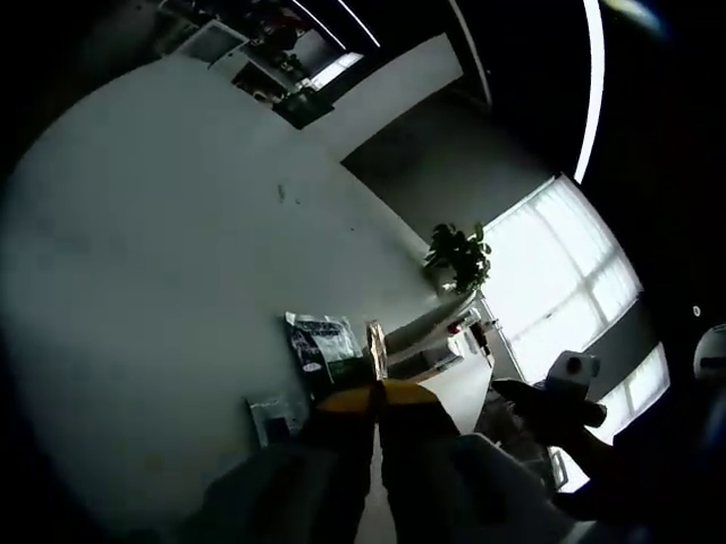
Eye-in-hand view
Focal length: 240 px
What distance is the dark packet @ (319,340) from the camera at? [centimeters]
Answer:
approx. 27.0 centimeters
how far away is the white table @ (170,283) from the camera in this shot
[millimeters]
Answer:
approx. 154 millimeters
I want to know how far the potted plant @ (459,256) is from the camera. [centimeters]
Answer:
approx. 103.7 centimeters
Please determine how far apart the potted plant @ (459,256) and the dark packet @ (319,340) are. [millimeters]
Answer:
approx. 918 millimeters
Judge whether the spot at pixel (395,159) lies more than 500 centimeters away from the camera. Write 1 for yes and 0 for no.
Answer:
0
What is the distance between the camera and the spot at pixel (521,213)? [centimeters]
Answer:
approx. 226.6 centimeters
